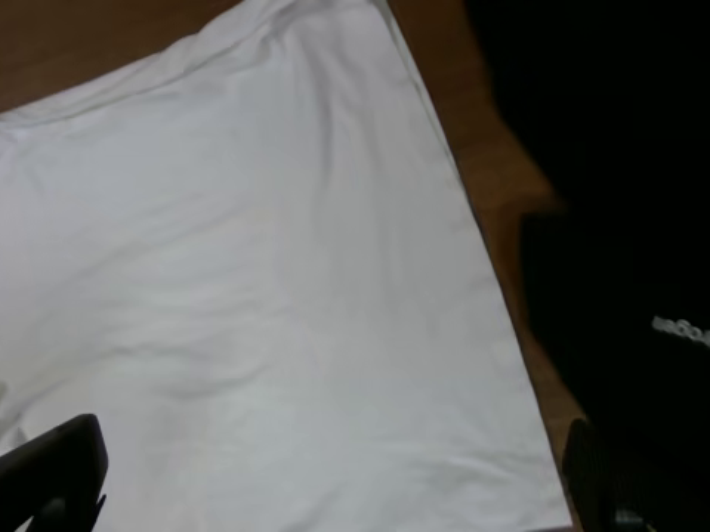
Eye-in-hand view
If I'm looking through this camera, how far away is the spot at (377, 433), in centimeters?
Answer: 39.4cm
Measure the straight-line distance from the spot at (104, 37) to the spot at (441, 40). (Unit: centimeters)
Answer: 29.9cm
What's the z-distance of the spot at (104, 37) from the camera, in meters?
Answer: 0.423m
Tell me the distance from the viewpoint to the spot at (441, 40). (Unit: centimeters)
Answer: 37.7cm
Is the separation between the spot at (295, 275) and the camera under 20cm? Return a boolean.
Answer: false
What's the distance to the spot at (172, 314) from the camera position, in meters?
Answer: 0.420m
